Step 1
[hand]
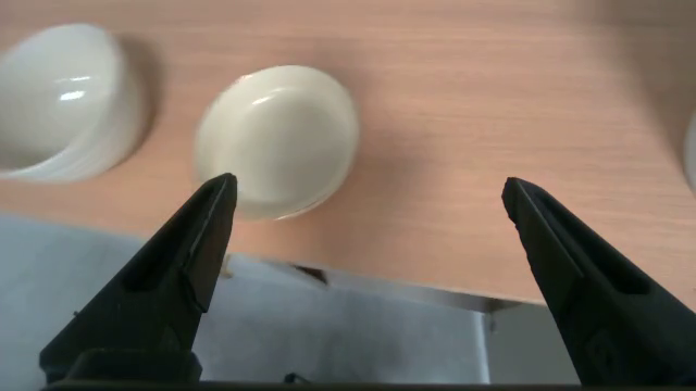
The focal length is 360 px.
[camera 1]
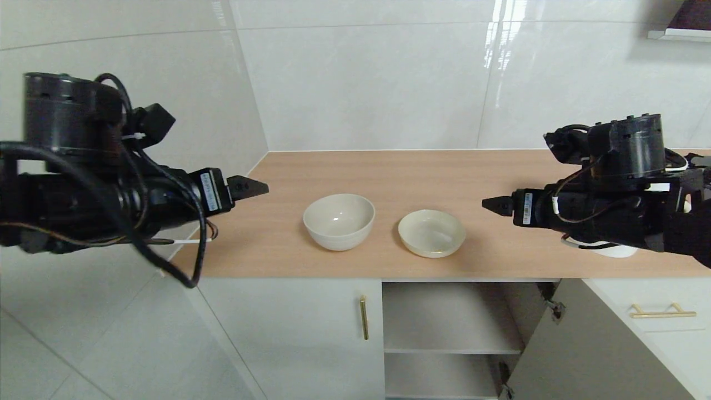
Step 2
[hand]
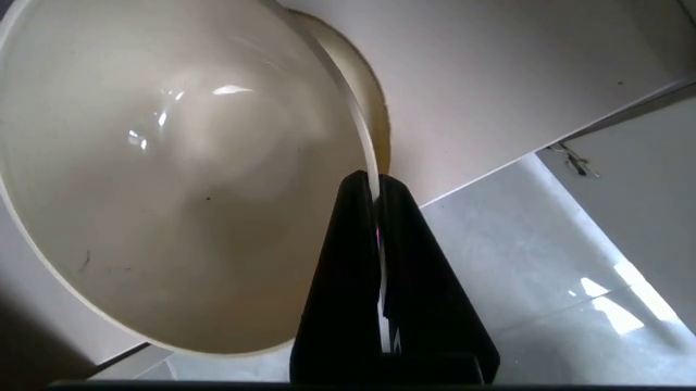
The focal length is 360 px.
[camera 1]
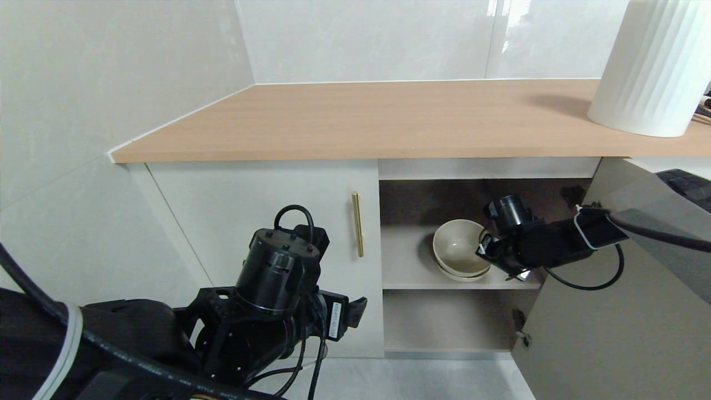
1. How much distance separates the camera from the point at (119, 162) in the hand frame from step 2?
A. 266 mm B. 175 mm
B
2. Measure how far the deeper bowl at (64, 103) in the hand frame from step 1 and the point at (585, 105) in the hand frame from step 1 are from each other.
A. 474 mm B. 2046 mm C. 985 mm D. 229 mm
A
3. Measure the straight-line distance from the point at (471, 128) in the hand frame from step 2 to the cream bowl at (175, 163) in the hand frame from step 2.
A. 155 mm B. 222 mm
A
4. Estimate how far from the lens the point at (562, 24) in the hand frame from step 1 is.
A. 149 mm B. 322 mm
B
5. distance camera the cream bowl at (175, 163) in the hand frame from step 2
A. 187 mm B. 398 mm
A
